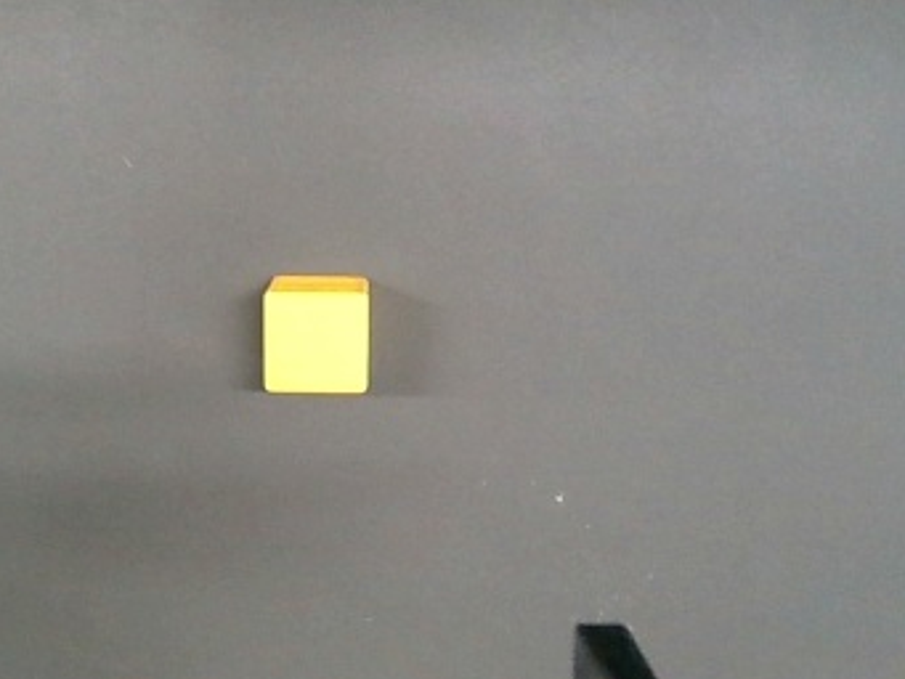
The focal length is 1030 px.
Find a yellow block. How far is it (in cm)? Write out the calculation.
Location: (317, 319)
Opposite edges: (264, 335), (367, 335)
Span in the image = 367 - 264 = 103 px
Real span: about 4.9 cm
Distance from the camera = focal length * real span / span in the image = 1030 * 4.9 / 103 = 49.0 cm
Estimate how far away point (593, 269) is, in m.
0.54
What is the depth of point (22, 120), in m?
0.54
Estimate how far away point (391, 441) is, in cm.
55.9
